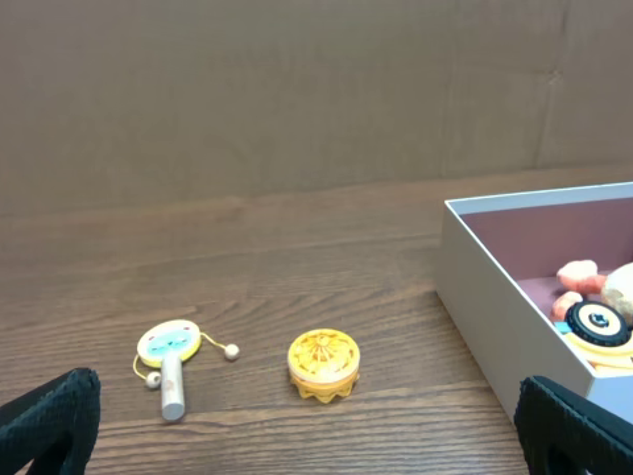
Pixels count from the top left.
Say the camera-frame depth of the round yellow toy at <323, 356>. Roughly 30.5 cm
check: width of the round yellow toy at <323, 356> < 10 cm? Yes
